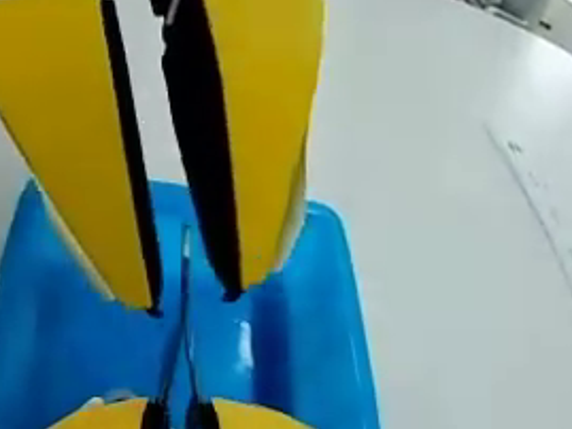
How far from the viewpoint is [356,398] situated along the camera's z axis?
0.137m

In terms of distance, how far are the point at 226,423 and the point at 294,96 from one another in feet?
0.235

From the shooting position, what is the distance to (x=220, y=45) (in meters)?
0.061

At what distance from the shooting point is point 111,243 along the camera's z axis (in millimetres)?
60

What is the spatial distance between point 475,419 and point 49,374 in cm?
20.0

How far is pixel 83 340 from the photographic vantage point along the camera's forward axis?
6.44 inches

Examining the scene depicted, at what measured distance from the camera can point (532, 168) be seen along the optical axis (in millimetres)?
389

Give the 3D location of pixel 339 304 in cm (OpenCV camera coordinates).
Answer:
(2.0, 3.3, 16.1)

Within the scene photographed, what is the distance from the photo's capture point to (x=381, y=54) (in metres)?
0.442

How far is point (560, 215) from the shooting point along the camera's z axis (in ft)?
1.156

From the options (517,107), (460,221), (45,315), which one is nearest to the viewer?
(45,315)

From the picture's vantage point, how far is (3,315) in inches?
4.67

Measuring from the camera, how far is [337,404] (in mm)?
146

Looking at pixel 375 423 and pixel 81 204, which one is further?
pixel 375 423

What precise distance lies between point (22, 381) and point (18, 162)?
0.130 metres

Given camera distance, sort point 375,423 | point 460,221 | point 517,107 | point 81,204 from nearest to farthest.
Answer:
1. point 81,204
2. point 375,423
3. point 460,221
4. point 517,107

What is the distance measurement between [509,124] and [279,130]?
0.454 m

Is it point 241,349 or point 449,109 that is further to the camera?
point 449,109

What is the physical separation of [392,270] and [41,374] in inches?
7.25

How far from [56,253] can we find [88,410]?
0.099m

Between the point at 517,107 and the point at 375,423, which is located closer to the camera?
the point at 375,423

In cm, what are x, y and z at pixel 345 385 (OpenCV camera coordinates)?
(2.2, 5.7, 14.5)

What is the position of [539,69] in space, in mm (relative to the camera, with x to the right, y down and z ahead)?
(442, -232, 648)
